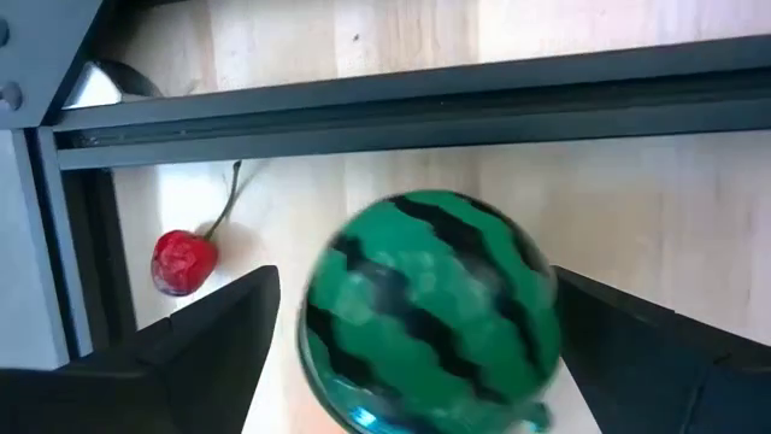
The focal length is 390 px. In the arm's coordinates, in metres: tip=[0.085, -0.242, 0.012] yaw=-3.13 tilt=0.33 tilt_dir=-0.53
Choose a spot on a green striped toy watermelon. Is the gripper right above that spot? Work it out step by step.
Green striped toy watermelon: at (429, 306)
Spot straight below the gripper: (421, 283)
Error right in the picture ≈ 0.007 m
Error up in the picture ≈ 0.009 m, ignoring height (the point only appears below the landing spot because of the viewpoint)
Picture right, in the arm's axes = (cos(yaw), sin(yaw)) = (cos(-3.13), sin(-3.13)) = (-1.000, -0.012)
Picture up, in the arm's axes = (-sin(yaw), cos(yaw)) = (0.012, -1.000)
Move = error right * picture right + error up * picture up = 0.007 * (-1.000, -0.012) + 0.009 * (0.012, -1.000) = (-0.007, -0.009) m
Goal = tip + move = (0.085, -0.242) + (-0.007, -0.009) = (0.078, -0.251) m
Length of the move = sqrt((-0.007)^2 + (-0.009)^2) = 0.011 m
Lined up (within 0.02 m)? 0.011 < 0.02, so yes
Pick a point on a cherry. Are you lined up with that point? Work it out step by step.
Cherry: at (181, 261)
Spot straight below the gripper: (421, 283)
Error right in the picture ≈ -0.083 m
Error up in the picture ≈ -0.001 m
Picture right, in the arm's axes = (cos(yaw), sin(yaw)) = (cos(-3.13), sin(-3.13)) = (-1.000, -0.012)
Picture up, in the arm's axes = (-sin(yaw), cos(yaw)) = (0.012, -1.000)
Move = error right * picture right + error up * picture up = -0.083 * (-1.000, -0.012) + (-0.001) * (0.012, -1.000) = (0.083, 0.002) m
Goal = tip + move = (0.085, -0.242) + (0.083, 0.002) = (0.168, -0.240) m
Length of the move = sqrt(0.083^2 + 0.002^2) = 0.083 m
Lined up (within 0.02 m)? 0.083 >= 0.02, so no
